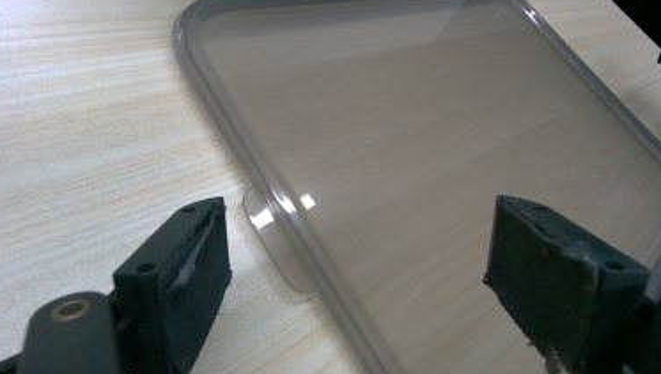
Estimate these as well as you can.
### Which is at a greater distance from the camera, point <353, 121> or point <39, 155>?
point <353, 121>

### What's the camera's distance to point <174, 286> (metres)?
0.068 m

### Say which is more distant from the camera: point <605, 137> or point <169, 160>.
point <605, 137>

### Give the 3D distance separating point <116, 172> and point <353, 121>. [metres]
0.106 m

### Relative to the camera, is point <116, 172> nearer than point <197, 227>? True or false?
false

